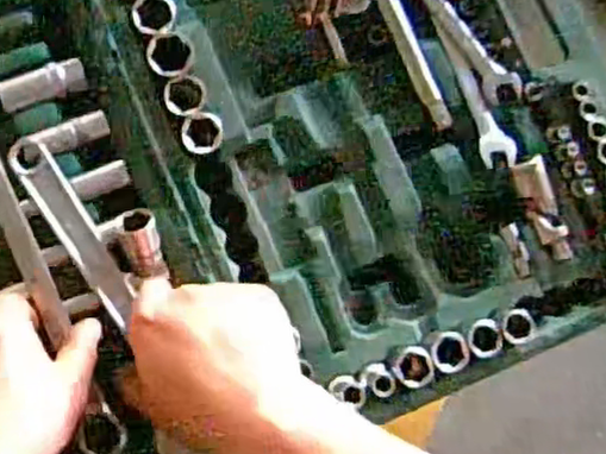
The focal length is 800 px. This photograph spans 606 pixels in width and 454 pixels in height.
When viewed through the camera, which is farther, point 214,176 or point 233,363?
point 214,176

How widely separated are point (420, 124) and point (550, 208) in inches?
3.94

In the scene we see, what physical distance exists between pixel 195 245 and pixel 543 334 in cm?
23.2

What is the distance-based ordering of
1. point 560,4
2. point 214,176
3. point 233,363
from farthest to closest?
point 560,4 → point 214,176 → point 233,363

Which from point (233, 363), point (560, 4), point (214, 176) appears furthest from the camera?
point (560, 4)

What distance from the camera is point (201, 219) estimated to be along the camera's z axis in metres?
0.51

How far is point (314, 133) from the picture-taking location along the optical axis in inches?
21.52

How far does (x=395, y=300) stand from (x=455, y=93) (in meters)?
0.14

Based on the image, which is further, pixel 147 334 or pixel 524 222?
pixel 524 222

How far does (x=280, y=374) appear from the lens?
16.82 inches

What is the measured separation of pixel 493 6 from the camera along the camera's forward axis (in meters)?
0.58

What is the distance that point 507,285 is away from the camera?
55.9cm

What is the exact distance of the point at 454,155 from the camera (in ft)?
1.84

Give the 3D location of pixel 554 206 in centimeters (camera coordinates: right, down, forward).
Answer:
(16.1, -1.5, 56.7)

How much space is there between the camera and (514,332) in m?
0.55

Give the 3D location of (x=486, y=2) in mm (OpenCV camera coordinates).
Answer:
(122, -154, 573)

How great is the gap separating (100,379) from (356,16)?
297mm

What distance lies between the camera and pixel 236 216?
21.01 inches

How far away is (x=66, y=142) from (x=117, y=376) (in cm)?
15.5

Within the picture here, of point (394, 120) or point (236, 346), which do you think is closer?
point (236, 346)

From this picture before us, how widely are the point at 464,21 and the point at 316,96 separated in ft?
0.38

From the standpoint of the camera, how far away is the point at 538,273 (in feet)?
1.86

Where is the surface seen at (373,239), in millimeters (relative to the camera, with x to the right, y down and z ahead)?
(44, 8, 551)
